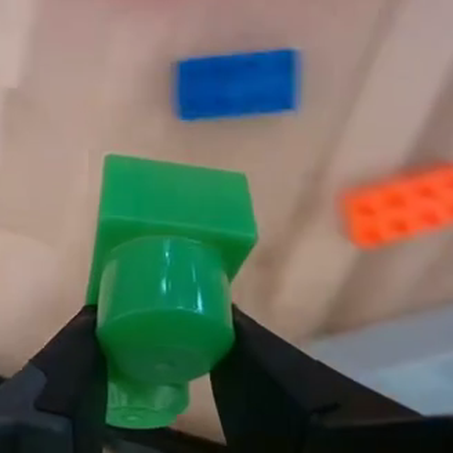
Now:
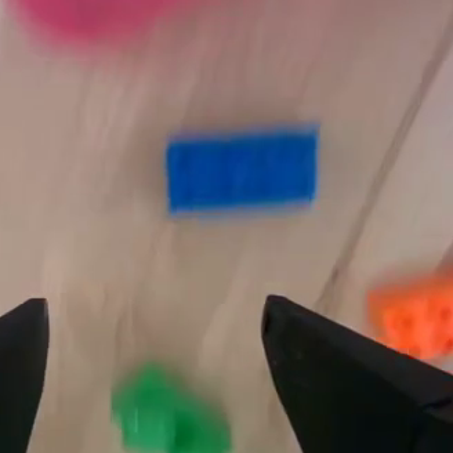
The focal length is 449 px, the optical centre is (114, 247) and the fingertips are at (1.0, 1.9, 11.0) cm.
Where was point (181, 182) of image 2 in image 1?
[189, 94]
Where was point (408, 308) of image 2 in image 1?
[370, 201]
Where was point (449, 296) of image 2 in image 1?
[403, 190]
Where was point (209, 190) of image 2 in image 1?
[212, 100]
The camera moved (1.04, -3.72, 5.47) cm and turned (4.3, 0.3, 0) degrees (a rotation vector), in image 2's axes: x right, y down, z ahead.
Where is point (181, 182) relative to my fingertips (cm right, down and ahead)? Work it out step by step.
Match in image 1: (189, 94)
Lens distortion: small
Corrected for the turn = (189, 94) rotated by (-4.3, -0.3, 0) degrees = (185, 131)
Disparity in y = 131 - 182 = -51 px
Pixels from centre = 131 - 247 = -116 px
Depth = (focal length × move down - pixels from centre × move ahead) / disparity = (449 × (-3.72) - (-116) × 5.47) / (-51) = (-1670.28 - (-634.52)) / (-51) = -1035.76 / (-51) = 20.3 cm
Right of the camera = (x - centre x) × depth / focal length = (181 - 114) × 20.3 / 449 = 3.0 cm
Down from the camera = (y - centre y) × depth / focal length = (182 - 247) × 20.3 / 449 = -2.9 cm
Offset = (right, down, depth) - fingertips = (3.0, -2.9, 20.3) - (1.0, 1.9, 11.0) = (2.0, -4.8, 9.3) cm
Is that point where the fingertips would close? no
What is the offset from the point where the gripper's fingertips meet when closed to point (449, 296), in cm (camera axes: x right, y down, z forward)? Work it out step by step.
Match in image 1: (403, 190)
Lens distortion: small
Corrected for the turn = (403, 190) rotated by (-4.3, -0.3, 0) degrees = (398, 224)
Disparity in y = 224 - 296 = -72 px
Pixels from centre = 224 - 247 = -23 px
Depth = (focal length × move down - pixels from centre × move ahead) / disparity = (449 × (-3.72) - (-23) × 5.47) / (-72) = (-1670.28 - (-125.81)) / (-72) = -1544.47 / (-72) = 21.5 cm
Right of the camera ≈ 16.3 cm
Down from the camera ≈ 2.4 cm
Offset = (right, down, depth) - fingertips = (16.3, 2.4, 21.5) - (1.0, 1.9, 11.0) = (15.3, 0.5, 10.5) cm
Is that point where the fingertips would close? no
